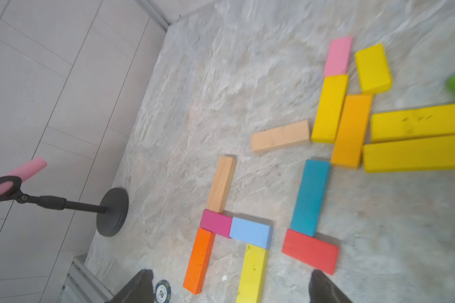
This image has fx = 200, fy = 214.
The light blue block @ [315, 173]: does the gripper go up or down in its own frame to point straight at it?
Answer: Down
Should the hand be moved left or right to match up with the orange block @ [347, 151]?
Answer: Right
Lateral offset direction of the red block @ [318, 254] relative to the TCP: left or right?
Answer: Right
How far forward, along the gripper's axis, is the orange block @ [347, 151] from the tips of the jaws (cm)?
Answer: 16.6 cm
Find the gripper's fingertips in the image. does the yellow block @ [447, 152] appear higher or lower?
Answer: Higher
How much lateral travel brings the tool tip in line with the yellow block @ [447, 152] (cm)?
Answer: Right: 21.5 cm
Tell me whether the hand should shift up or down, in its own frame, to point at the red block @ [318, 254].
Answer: Down
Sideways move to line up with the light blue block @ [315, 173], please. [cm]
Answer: Right: 11.1 cm
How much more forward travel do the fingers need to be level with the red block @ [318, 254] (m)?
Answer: 0.103 m
